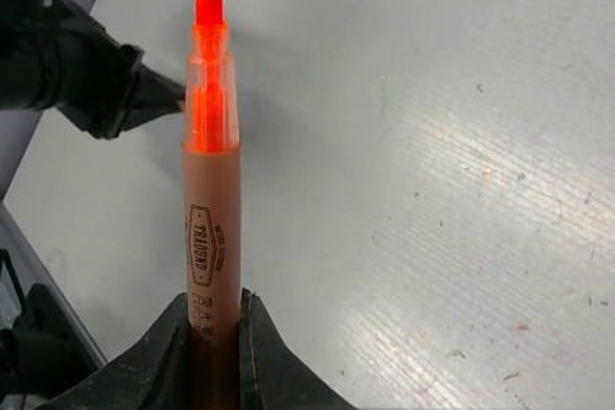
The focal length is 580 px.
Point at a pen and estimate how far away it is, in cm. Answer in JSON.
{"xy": [213, 127], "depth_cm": 9.7}
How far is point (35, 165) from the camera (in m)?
0.709
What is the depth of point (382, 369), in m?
0.364
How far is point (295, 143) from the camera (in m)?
0.444
